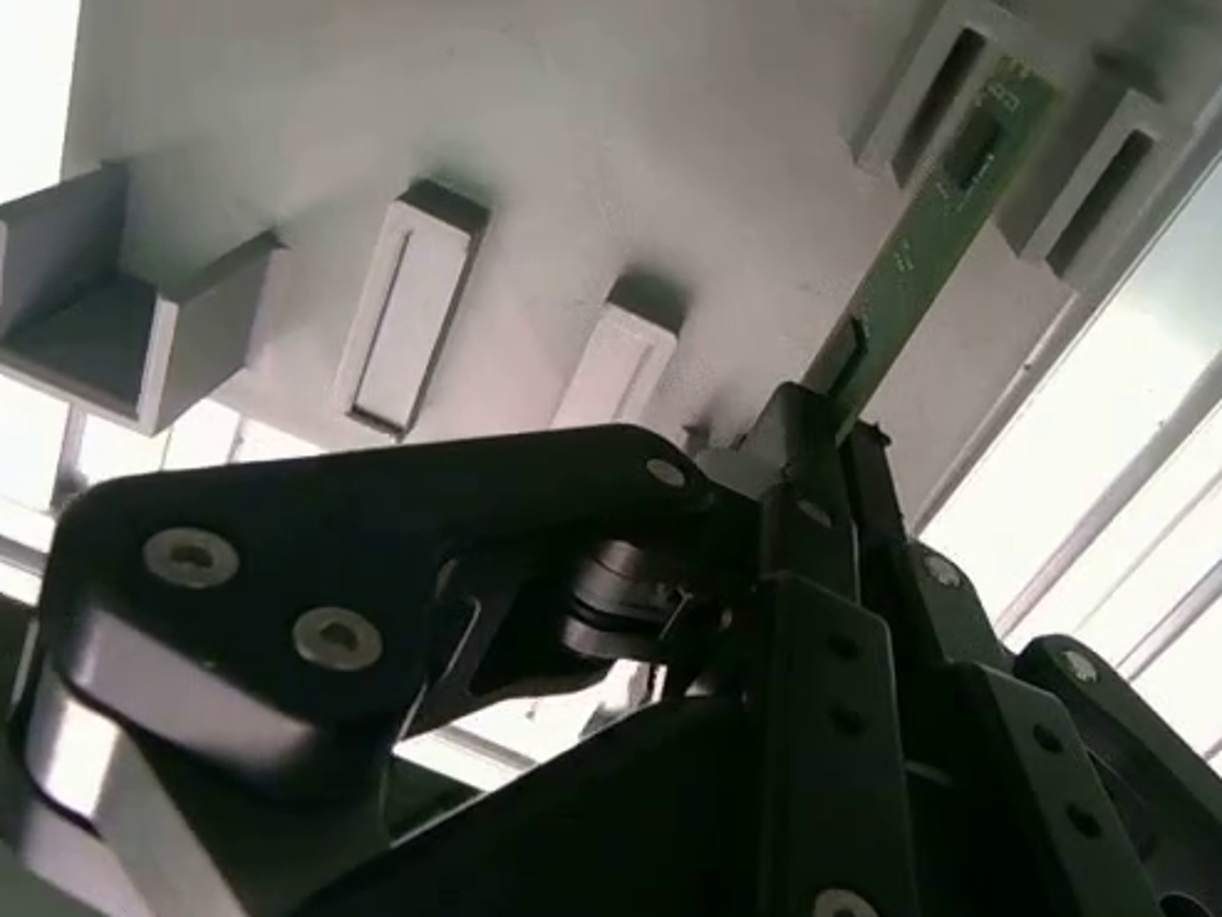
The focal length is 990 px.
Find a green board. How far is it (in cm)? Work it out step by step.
Position in the image: (985, 154)
Edge pixels: (832, 396), (1035, 76)
Apparent size = √((1035 − 832)² + (396 − 76)²) = 379 px
Real size ≈ 5.9 cm
Depth = focal length × real size / apparent size = 990 × 5.9 / 379 = 15.4 cm
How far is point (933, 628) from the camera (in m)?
0.115
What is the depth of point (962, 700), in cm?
10.1
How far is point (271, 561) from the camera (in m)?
0.078
